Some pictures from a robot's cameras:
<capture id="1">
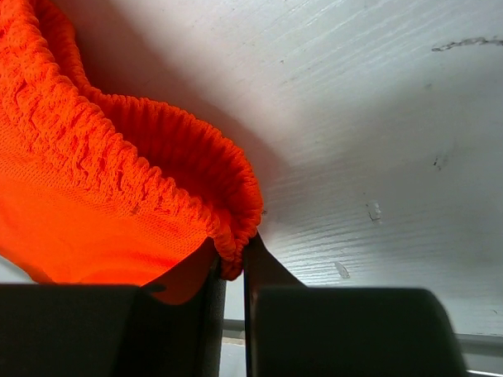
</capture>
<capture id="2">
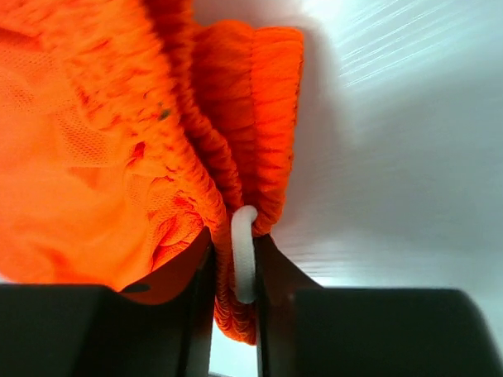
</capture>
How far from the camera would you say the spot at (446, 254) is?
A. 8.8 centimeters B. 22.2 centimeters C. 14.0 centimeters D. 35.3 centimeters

C. 14.0 centimeters

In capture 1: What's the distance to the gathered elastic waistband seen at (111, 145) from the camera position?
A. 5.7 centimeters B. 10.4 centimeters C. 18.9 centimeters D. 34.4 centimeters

B. 10.4 centimeters

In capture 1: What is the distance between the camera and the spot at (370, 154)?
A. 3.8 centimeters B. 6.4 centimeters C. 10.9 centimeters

C. 10.9 centimeters

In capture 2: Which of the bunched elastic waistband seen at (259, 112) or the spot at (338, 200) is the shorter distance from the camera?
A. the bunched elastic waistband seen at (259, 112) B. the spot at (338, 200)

A. the bunched elastic waistband seen at (259, 112)

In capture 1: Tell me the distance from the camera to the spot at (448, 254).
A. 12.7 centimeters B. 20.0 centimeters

A. 12.7 centimeters

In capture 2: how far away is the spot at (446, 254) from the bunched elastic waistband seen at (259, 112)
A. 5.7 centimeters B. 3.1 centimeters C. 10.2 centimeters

C. 10.2 centimeters

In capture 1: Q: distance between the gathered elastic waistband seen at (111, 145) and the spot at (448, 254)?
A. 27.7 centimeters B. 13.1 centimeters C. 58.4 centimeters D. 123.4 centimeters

B. 13.1 centimeters

